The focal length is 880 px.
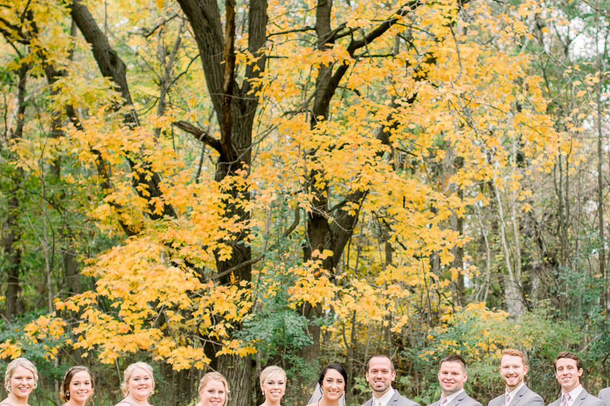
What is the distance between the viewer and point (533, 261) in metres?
21.2

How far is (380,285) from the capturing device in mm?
16035

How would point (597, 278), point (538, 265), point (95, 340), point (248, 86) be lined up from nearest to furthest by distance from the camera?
point (95, 340)
point (248, 86)
point (597, 278)
point (538, 265)

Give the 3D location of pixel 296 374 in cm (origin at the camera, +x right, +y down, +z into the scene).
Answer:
(-14, 291, 1484)

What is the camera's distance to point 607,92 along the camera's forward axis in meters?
22.3

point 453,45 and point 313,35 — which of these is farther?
point 313,35

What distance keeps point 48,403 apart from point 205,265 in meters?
8.84

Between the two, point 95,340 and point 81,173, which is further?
point 81,173

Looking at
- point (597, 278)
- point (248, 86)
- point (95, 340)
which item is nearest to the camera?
point (95, 340)

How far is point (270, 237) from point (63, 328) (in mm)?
5542

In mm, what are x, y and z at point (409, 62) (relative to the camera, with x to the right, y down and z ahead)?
(1568, -2086, 13288)

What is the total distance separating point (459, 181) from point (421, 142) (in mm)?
1570

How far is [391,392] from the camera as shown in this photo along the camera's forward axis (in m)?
6.37

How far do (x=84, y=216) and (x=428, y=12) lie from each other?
29.5 feet

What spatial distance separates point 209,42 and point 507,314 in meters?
7.75

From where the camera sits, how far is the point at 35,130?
62.7 ft

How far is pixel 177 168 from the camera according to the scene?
1356 cm

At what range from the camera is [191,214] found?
12650mm

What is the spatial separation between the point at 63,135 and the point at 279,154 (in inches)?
189

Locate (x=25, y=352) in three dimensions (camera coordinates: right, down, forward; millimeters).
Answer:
(-4989, 2694, 15945)

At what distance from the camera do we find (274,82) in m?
13.2

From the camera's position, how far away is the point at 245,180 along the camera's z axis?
12911 millimetres

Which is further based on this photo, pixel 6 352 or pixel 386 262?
pixel 386 262
